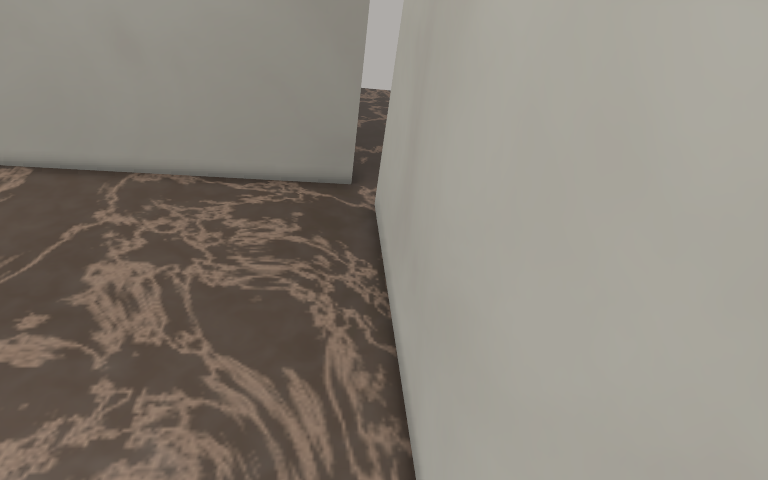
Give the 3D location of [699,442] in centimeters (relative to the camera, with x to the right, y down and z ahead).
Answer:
(11.9, 7.6, 17.4)

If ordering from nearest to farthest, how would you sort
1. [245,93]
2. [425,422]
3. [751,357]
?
[751,357], [425,422], [245,93]

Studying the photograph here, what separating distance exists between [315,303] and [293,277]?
0.076 m

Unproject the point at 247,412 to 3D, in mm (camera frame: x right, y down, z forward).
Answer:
(-189, 238, 636)

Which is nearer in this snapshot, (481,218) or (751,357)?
(751,357)

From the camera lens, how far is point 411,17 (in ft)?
2.379

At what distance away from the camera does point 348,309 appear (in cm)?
80.6

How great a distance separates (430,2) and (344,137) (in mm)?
461

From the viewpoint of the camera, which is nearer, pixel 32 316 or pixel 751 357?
pixel 751 357

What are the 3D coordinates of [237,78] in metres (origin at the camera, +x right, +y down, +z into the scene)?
(-0.295, -0.326, 0.928)

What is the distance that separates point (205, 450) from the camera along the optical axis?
1.934 ft

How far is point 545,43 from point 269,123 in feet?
2.592

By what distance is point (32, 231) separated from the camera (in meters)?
0.852

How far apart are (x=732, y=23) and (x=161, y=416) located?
2.275 ft

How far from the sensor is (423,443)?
0.566m

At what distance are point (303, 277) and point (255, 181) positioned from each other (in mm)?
337

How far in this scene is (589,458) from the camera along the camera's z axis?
240 millimetres

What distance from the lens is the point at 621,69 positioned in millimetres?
225

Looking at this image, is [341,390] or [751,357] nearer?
[751,357]

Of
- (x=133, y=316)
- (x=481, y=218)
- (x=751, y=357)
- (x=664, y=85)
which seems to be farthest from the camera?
(x=133, y=316)

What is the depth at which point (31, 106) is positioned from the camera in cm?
92.2

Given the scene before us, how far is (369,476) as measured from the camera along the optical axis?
59.1 cm

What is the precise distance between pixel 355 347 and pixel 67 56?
76.9 cm
